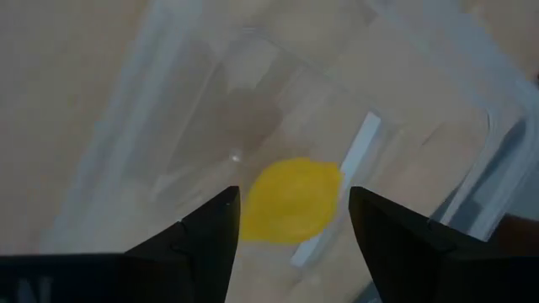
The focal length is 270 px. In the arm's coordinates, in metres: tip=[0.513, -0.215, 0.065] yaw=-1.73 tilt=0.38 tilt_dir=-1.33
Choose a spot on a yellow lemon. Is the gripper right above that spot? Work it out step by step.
Yellow lemon: pixel (292, 197)
Going straight down, the gripper lands at: (254, 166)
Error right in the image: about 0.014 m
Error up in the image: about -0.012 m
Image right, in the arm's axes = (cos(yaw), sin(yaw)) = (cos(-1.73), sin(-1.73)) = (-0.159, -0.987)
Image up, in the arm's axes = (-sin(yaw), cos(yaw)) = (0.987, -0.159)
Move = error right * image right + error up * image up = 0.014 * (-0.159, -0.987) + (-0.012) * (0.987, -0.159) = (-0.014, -0.012) m
Goal = tip + move = (0.513, -0.215) + (-0.014, -0.012) = (0.499, -0.227) m
Distance to move = sqrt((-0.014)^2 + (-0.012)^2) = 0.018 m
Lined up (within 0.02 m)? 0.018 < 0.02, so yes
